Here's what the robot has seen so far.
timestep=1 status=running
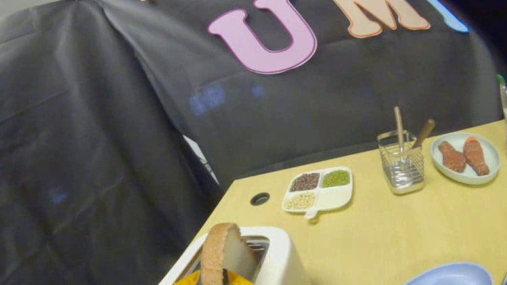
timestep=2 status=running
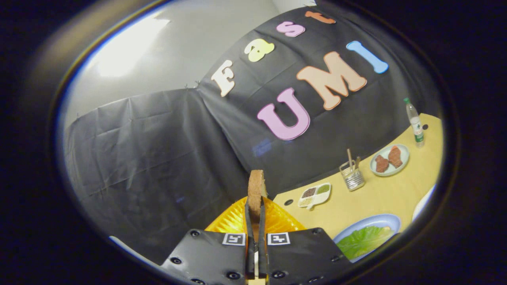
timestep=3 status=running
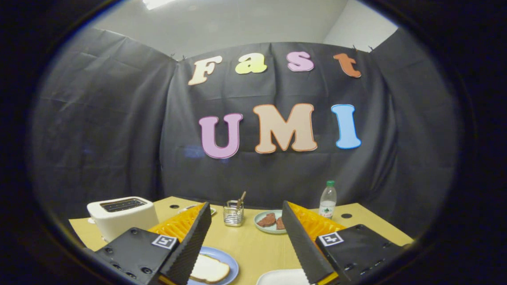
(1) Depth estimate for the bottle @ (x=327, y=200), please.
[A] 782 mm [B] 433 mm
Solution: B
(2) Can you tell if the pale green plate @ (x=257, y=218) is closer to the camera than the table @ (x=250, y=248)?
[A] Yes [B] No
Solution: B
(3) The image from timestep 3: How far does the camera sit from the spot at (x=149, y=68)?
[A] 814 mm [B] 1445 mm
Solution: A
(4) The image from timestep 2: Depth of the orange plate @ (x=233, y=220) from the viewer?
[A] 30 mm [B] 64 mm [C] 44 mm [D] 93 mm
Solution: D
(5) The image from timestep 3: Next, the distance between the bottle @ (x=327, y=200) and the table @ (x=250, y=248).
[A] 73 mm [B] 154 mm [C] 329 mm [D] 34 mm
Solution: C
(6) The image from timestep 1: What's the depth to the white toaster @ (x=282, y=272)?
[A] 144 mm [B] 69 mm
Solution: A
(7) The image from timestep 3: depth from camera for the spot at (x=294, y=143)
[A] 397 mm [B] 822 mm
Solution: B
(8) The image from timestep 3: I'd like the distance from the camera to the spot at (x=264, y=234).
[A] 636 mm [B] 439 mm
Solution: B
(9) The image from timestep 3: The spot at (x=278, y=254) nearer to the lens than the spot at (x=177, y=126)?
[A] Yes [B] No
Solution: A
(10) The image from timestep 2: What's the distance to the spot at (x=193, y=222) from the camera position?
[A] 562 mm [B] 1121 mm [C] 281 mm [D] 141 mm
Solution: A
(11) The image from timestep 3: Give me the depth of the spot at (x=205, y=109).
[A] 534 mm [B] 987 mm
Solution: B
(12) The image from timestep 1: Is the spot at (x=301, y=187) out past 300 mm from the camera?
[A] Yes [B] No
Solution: A
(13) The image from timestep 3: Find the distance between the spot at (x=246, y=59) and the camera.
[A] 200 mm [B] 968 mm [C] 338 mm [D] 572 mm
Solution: B
